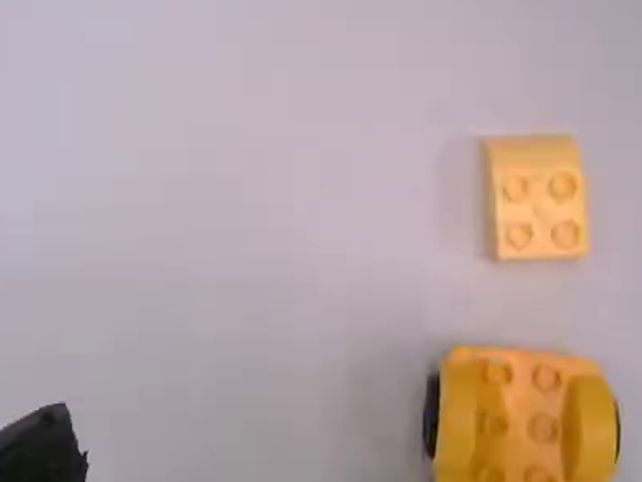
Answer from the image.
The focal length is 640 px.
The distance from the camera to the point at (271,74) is 251mm.
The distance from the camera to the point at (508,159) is 220mm.
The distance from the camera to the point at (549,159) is 218mm.
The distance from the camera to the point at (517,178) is 218mm.
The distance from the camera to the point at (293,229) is 241mm.
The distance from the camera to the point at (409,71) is 246mm.
